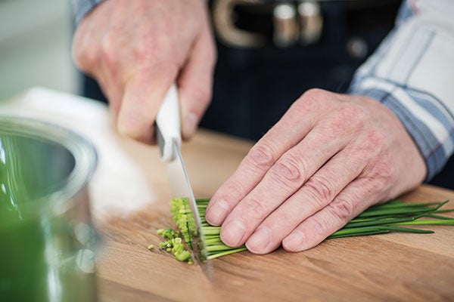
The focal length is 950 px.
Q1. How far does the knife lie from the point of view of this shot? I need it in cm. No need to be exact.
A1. 74 cm

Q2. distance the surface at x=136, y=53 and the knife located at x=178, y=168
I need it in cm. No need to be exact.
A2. 13 cm

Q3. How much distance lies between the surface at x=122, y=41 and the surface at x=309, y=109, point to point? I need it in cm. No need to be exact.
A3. 19 cm

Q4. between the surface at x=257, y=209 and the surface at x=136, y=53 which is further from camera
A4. The surface at x=136, y=53

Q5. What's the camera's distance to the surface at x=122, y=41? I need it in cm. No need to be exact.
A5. 83 cm

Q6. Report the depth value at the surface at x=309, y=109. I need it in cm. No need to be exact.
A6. 73 cm

